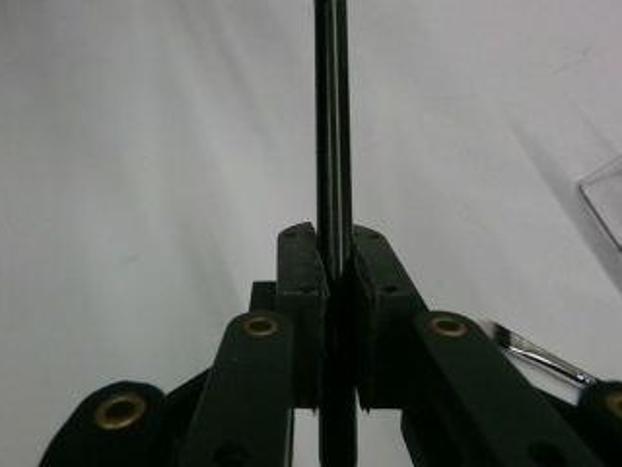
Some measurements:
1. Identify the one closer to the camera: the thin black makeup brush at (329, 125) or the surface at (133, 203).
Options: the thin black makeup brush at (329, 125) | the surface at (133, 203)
the thin black makeup brush at (329, 125)
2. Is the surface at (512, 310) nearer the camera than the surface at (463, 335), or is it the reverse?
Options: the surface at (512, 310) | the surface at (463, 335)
the surface at (463, 335)
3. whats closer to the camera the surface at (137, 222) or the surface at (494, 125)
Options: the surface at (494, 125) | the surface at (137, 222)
the surface at (137, 222)
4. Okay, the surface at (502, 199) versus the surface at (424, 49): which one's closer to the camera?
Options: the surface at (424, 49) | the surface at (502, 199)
the surface at (502, 199)
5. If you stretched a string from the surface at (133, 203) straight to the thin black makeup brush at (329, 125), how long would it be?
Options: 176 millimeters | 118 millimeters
118 millimeters
